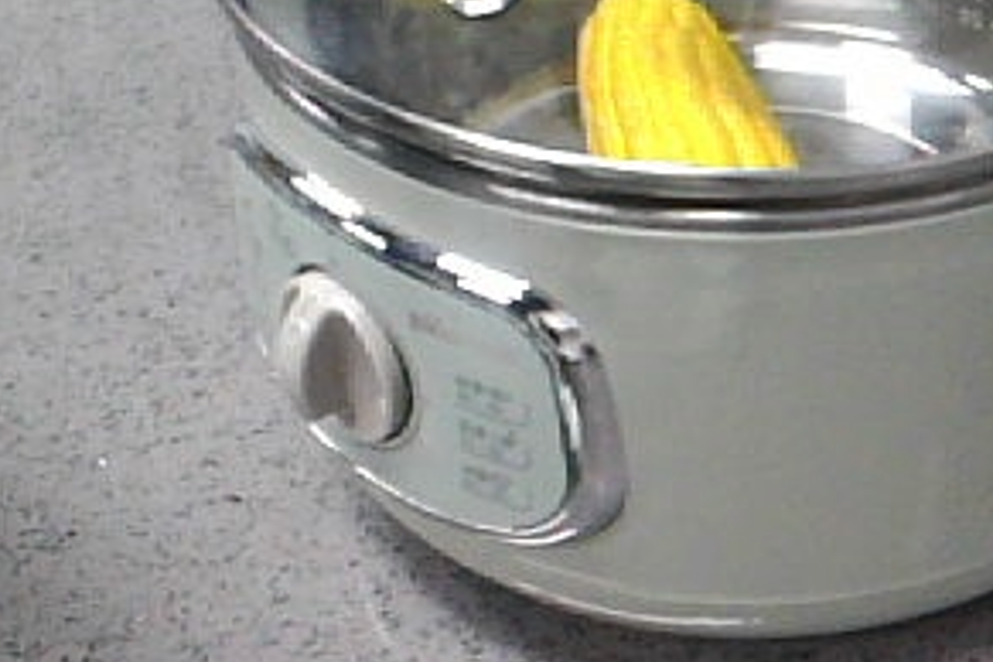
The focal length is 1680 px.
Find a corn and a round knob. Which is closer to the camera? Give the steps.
Corn: at (670, 90), depth ≈ 41.1 cm
Round knob: at (336, 363), depth ≈ 35.7 cm
Comparison: 35.7 < 41.1
Closer: round knob
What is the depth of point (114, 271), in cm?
52.2
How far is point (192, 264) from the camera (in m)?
0.525
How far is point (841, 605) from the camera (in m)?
0.375
